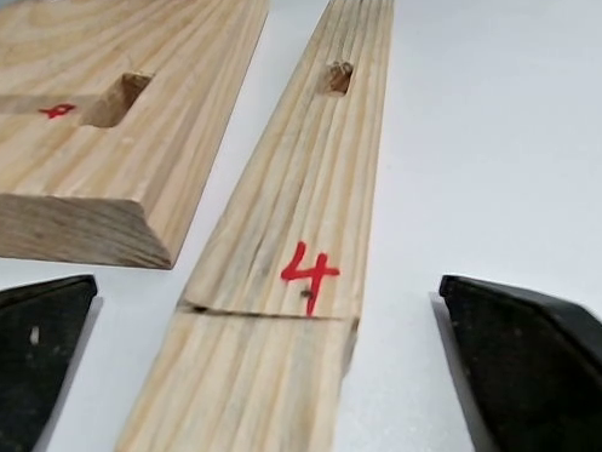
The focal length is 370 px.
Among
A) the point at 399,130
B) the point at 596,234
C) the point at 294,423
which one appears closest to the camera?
the point at 294,423

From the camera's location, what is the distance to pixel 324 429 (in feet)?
0.21

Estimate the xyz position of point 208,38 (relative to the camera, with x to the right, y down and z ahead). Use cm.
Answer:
(-4.2, -8.4, 17.2)

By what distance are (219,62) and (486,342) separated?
147mm

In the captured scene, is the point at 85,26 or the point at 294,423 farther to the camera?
the point at 85,26

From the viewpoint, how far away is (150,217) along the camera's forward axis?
0.10 metres

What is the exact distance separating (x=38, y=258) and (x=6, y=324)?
0.06 m

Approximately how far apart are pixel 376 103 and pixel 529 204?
66 mm

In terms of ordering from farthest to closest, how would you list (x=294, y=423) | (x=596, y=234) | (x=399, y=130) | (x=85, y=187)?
(x=399, y=130)
(x=596, y=234)
(x=85, y=187)
(x=294, y=423)

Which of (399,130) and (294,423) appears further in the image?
(399,130)

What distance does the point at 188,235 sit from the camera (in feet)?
0.41

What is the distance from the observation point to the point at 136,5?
0.701ft

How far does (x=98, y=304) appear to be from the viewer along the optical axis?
0.10 m

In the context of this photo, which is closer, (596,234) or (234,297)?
(234,297)

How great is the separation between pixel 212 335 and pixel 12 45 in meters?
0.19

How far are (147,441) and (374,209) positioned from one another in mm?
104

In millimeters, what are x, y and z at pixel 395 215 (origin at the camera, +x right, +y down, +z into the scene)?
(33, -4, 135)

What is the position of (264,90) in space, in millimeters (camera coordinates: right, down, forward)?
(-20, -72, 204)

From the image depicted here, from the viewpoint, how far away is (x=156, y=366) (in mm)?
73

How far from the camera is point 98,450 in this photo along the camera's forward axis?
7.5cm

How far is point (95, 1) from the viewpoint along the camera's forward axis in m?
0.22

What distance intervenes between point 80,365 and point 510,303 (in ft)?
0.33

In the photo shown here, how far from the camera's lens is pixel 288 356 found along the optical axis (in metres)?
0.07
